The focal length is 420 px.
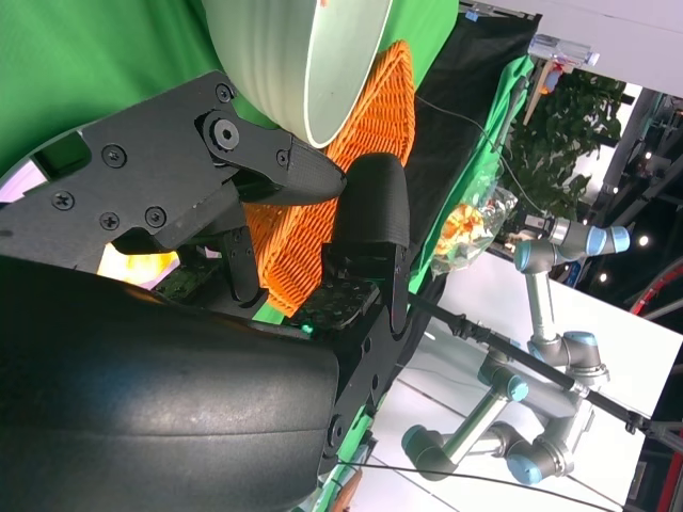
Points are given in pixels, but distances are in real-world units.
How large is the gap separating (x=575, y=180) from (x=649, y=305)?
6.322 feet

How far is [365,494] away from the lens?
160.1cm

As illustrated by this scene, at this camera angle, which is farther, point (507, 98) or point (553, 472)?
point (553, 472)

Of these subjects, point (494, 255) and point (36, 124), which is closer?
point (36, 124)

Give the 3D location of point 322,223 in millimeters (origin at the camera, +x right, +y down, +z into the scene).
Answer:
(-30, -39, 509)

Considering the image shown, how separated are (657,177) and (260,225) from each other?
5.412 meters

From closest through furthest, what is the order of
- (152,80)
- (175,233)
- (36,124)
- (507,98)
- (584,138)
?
(175,233)
(36,124)
(152,80)
(507,98)
(584,138)

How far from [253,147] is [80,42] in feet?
0.580

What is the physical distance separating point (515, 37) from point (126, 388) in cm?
116.8

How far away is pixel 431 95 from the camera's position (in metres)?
1.009

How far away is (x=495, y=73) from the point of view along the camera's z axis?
3.265 feet

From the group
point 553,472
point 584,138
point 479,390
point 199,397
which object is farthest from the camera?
point 584,138

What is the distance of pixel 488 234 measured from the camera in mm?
978

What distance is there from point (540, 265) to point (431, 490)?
3.102 feet

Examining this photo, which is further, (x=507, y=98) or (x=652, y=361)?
(x=652, y=361)

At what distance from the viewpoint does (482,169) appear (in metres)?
1.036

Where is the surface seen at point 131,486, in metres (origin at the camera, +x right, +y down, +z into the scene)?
(-0.033, 0.036, 0.063)

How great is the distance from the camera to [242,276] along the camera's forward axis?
0.158 metres

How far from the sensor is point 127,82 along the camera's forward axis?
25.0 centimetres

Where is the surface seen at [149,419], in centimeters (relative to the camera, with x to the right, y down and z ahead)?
(-3.1, 2.6, 6.5)

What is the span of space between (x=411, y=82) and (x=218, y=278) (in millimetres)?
365

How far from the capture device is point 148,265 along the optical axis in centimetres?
28.5

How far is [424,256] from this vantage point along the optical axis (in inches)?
37.85
